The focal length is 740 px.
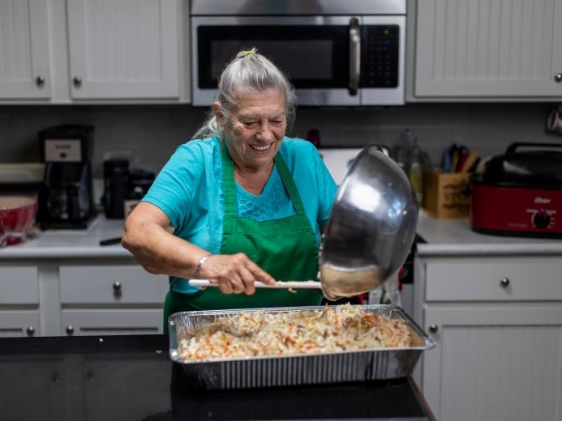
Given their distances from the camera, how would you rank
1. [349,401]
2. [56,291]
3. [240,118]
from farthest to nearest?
[56,291], [240,118], [349,401]

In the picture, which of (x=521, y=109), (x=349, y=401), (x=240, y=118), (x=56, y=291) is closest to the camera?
(x=349, y=401)

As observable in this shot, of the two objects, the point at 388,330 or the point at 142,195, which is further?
the point at 142,195

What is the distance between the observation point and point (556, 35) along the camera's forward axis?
116 inches

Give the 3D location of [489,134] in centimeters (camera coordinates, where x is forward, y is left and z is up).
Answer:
(340, -96, 35)

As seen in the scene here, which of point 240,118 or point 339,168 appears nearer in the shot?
point 240,118

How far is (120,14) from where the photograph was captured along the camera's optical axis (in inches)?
113

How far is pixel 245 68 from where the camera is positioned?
1726 mm

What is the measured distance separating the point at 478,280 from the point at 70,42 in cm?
183

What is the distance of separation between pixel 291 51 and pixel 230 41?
24 cm

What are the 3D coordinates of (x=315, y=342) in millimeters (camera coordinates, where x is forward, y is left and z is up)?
(1418, -67, -255)

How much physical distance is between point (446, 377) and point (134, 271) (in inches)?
49.3

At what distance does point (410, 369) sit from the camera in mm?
1444

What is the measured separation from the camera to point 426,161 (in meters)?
3.32

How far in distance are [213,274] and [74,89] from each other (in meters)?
1.75

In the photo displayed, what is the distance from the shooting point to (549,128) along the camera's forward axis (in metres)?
3.37

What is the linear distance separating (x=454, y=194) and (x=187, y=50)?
126 centimetres

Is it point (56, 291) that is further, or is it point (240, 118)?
point (56, 291)

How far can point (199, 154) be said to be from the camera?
73.1 inches

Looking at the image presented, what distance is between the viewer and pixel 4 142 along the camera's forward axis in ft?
11.0

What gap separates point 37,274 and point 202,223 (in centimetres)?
115

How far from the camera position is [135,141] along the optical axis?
3.36 metres

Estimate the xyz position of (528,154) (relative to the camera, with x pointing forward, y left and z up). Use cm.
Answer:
(284, -95, 22)
